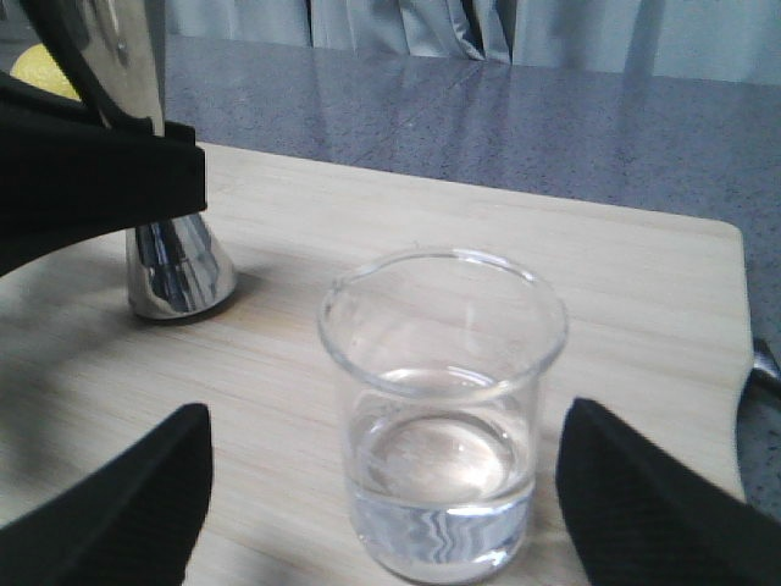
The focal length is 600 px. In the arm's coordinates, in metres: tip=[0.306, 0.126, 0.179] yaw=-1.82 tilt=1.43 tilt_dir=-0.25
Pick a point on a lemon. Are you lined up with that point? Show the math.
Lemon: pixel (33, 67)
Going straight down, the gripper lands at: (407, 533)
Offset right in the picture ≈ -0.172 m
Offset up in the picture ≈ 0.232 m
Picture right, in the arm's axes = (cos(yaw), sin(yaw)) = (cos(-1.82), sin(-1.82)) = (-0.247, -0.969)
Picture up, in the arm's axes = (-sin(yaw), cos(yaw)) = (0.969, -0.247)
Move = offset right × picture right + offset up × picture up = -0.172 × (-0.247, -0.969) + 0.232 × (0.969, -0.247) = (0.267, 0.109) m
Goal = tip + move = (0.306, 0.126) + (0.267, 0.109) = (0.573, 0.235) m
Distance to move = √(0.267² + 0.109²) = 0.288 m
Lined up (within 0.02 m)? 0.288 ≥ 0.02, so no
